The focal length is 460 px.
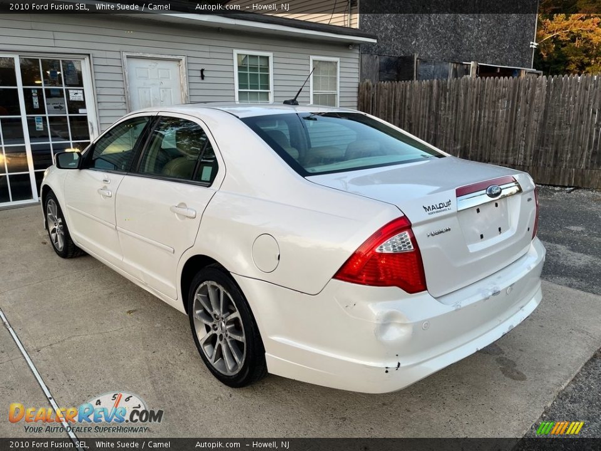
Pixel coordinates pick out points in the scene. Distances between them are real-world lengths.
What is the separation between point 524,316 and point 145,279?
250cm

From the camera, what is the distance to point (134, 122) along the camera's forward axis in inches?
149

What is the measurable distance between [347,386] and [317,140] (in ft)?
4.95

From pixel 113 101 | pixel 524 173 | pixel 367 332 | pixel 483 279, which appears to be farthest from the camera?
pixel 113 101

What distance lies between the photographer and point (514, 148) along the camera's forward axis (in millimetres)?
9602

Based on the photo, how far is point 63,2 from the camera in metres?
7.16

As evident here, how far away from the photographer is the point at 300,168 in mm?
2500

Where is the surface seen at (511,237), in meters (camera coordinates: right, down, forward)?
(1.15, 0.06, 2.54)

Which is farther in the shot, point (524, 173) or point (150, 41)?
point (150, 41)

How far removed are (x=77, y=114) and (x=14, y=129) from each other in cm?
103

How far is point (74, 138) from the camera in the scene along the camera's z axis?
8.02 metres

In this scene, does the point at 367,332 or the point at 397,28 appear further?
the point at 397,28

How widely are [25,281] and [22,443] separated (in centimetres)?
240

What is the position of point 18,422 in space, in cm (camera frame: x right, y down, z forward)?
(-150, 105, 247)

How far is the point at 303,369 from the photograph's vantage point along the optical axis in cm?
226

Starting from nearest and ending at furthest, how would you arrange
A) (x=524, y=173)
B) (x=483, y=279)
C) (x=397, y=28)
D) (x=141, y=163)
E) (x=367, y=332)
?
(x=367, y=332), (x=483, y=279), (x=524, y=173), (x=141, y=163), (x=397, y=28)

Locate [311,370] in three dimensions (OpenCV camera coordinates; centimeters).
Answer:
(5, 70, 223)

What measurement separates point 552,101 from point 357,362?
28.9ft

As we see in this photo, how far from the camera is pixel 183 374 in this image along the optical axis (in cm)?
292

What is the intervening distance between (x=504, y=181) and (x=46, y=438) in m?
2.74

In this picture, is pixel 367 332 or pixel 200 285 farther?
pixel 200 285

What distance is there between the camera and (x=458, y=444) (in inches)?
90.8

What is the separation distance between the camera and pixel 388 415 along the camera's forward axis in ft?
8.32
